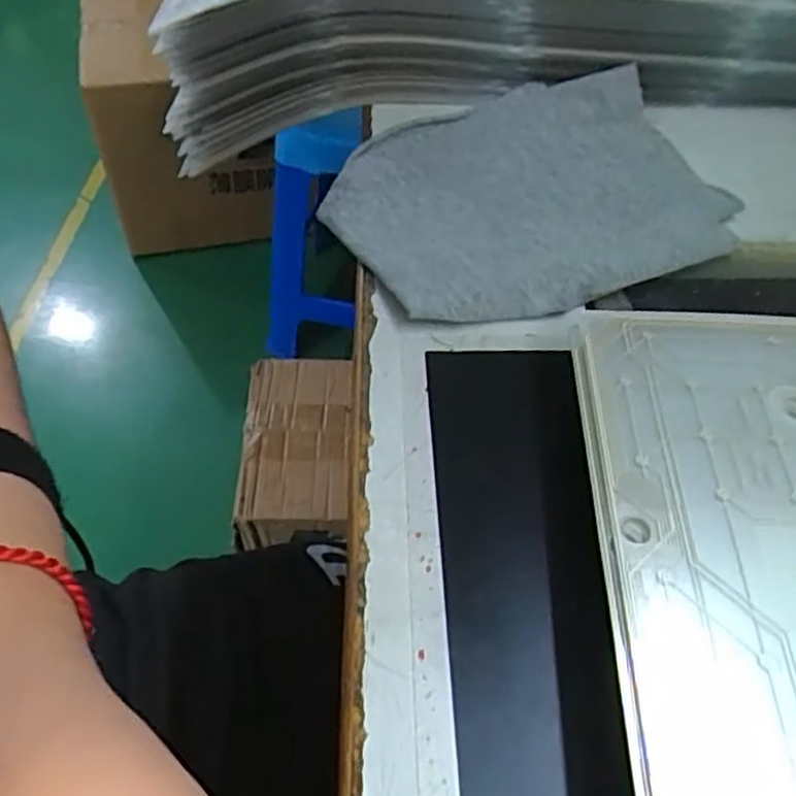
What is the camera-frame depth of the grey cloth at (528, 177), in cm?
30.6
